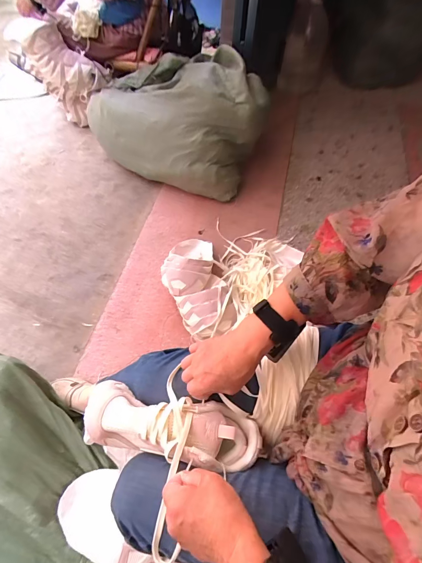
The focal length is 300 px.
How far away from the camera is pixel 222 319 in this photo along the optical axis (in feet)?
2.722

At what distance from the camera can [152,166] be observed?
3.838ft

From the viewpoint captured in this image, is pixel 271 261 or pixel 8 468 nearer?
pixel 8 468

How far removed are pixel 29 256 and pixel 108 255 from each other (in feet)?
0.994

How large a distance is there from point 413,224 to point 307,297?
0.406 ft

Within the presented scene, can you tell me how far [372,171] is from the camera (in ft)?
4.669

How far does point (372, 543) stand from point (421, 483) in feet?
0.500

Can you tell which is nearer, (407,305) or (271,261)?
(407,305)

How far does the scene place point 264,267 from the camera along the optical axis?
38.78 inches

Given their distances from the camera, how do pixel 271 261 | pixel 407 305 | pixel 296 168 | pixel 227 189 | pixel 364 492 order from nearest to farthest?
1. pixel 407 305
2. pixel 364 492
3. pixel 271 261
4. pixel 227 189
5. pixel 296 168

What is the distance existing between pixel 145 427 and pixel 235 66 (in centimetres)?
117.7

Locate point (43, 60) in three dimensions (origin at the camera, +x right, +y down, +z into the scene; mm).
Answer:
(-721, -950, 1298)

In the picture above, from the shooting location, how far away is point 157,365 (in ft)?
1.559

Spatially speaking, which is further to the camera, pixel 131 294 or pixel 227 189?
pixel 227 189

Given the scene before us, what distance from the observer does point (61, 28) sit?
4.332ft

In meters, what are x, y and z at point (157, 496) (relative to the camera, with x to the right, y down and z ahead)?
(-0.065, 0.263, 0.371)

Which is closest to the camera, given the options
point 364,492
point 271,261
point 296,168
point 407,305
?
point 407,305

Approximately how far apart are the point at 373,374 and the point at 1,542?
0.800 meters

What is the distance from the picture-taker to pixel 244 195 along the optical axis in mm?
1248

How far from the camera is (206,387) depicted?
38.4 centimetres

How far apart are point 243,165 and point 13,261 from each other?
3.169ft

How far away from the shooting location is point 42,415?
0.697 meters

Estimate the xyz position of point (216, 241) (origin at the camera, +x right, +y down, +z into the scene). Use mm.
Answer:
(21, -152, 1139)
